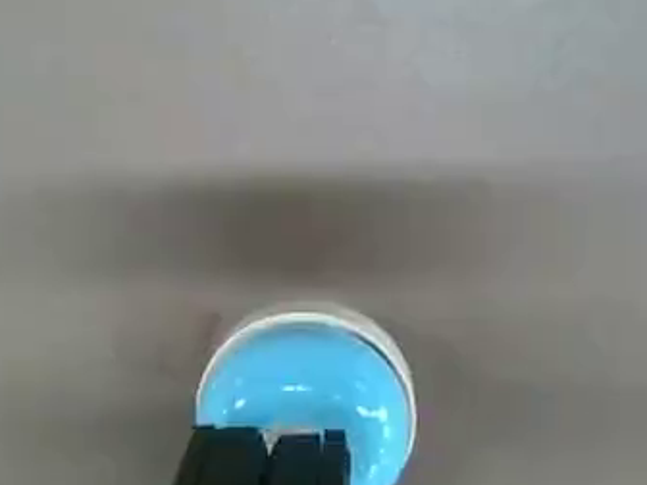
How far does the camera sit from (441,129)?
0.206 meters

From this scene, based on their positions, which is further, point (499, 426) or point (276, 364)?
point (499, 426)

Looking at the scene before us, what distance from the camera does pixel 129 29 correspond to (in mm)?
205

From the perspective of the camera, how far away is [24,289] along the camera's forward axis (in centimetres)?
22.1

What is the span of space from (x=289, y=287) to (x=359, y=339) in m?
0.026

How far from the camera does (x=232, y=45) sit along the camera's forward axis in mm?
204

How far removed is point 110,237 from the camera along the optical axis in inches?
8.52

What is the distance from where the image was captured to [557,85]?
7.96 inches

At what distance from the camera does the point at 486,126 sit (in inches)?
8.08

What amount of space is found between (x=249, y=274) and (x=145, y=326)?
3.5 cm

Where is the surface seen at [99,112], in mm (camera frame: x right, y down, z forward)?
(-63, -37, 210)

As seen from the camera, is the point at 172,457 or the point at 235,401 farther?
the point at 172,457

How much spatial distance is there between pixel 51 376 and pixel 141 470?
40 millimetres

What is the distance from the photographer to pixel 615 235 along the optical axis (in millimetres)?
209

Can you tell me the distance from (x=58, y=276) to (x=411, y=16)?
0.412 feet

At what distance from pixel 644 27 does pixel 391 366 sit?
4.47 inches

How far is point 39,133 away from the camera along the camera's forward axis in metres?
0.212

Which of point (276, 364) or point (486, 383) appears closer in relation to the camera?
point (276, 364)

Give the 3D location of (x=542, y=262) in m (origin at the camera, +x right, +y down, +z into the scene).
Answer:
(0.062, 0.006, 0.212)

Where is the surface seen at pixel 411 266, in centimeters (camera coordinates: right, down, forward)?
(2.5, 0.7, 21.4)

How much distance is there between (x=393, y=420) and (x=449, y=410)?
0.098 feet
